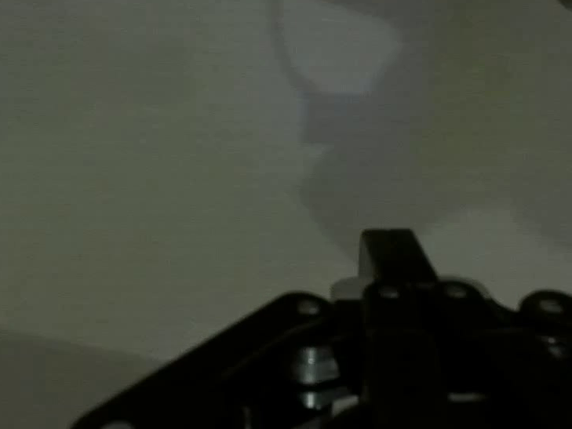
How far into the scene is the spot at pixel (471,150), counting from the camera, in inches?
16

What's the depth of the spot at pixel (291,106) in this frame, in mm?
399

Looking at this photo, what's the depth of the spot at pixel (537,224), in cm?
40

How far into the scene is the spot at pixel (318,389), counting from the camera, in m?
0.12

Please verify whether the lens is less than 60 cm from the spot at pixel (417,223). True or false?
true

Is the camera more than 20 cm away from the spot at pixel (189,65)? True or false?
true

